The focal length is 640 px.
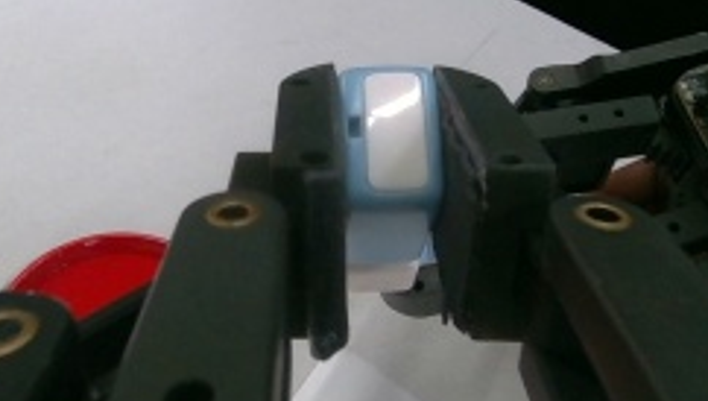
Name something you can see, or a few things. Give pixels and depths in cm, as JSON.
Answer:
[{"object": "small light-blue plastic case", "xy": [390, 162], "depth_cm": 10.1}]

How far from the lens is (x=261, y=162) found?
98 mm

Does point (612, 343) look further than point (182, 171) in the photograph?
No

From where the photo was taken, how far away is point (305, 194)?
3.32 inches

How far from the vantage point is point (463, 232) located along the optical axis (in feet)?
0.30

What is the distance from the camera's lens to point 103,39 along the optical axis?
0.31 meters

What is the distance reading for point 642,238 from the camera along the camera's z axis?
7.5 cm

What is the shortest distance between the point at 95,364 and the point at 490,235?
5.2 cm

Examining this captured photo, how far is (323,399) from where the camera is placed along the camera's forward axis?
0.711 feet

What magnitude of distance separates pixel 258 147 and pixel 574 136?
5.90 inches

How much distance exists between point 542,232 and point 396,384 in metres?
0.15

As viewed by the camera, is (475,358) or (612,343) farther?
(475,358)

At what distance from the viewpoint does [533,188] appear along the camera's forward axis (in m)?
0.08

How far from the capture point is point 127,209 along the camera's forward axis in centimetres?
24.6

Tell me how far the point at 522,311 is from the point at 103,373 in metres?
0.06

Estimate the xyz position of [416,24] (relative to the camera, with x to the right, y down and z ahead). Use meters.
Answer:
(0.040, -0.114, 0.410)

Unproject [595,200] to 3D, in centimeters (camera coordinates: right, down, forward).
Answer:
(3.1, 0.0, 8.2)

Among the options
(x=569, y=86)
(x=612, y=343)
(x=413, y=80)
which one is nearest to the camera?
(x=612, y=343)
